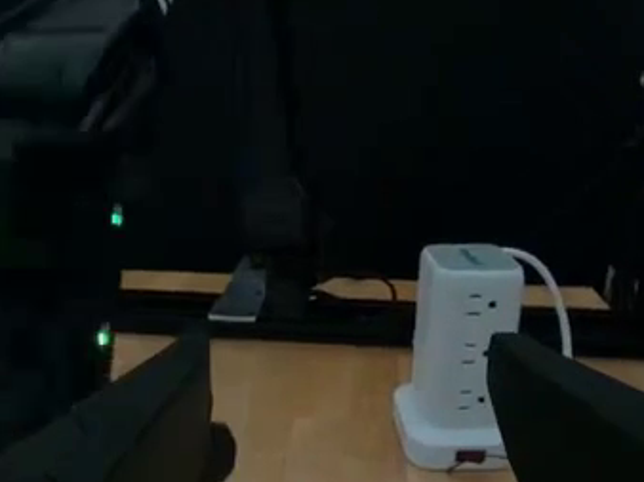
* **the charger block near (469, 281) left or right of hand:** right
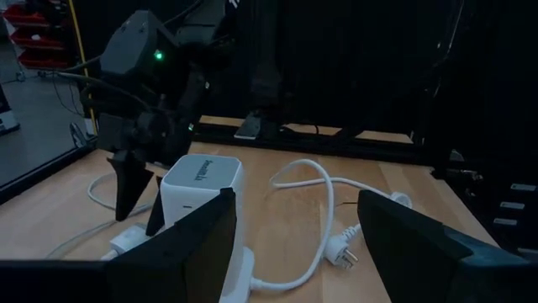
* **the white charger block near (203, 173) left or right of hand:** left
